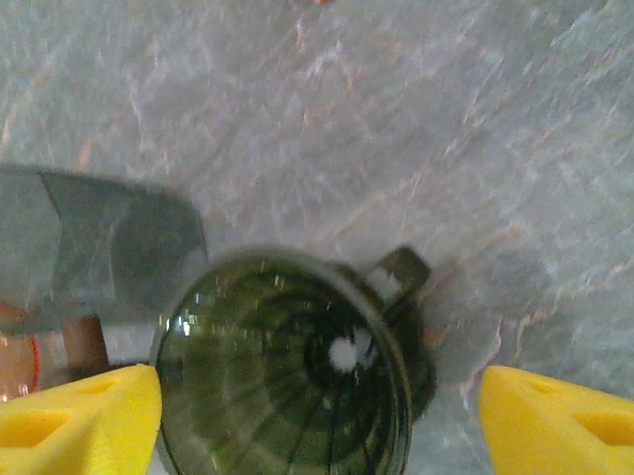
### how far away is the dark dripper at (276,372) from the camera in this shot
roughly 20 cm

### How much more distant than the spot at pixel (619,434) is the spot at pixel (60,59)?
roughly 28 cm

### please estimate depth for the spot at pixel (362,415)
roughly 18 cm

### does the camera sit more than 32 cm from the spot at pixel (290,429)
no

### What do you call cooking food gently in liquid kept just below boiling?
Simmering

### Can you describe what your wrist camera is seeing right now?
I'm looking down at a grey, marble-patterned surface with a dark green, ribbed, cone-shaped dripper on it, between my yellow gripper fingers. To the left there is a greyish see-through container, with something brown and something reddish near it at the edge of the view.

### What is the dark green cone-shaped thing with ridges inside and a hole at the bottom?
A coffee dripper

